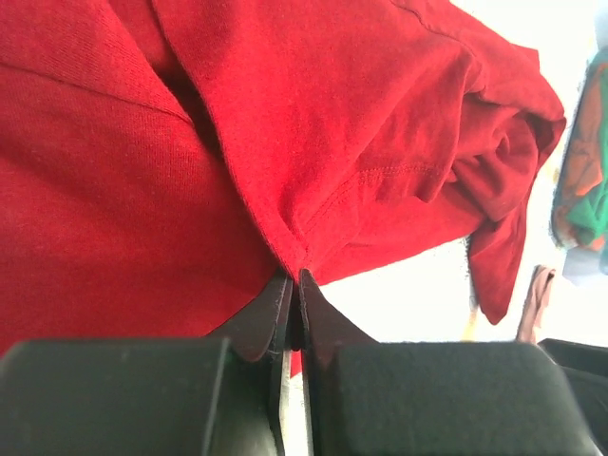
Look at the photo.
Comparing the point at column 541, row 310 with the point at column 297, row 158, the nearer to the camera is the point at column 297, row 158.
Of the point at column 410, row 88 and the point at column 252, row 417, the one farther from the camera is the point at column 410, row 88.
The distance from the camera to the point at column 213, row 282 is 155mm.
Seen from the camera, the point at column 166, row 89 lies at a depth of 124mm.
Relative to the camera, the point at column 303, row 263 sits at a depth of 147mm.
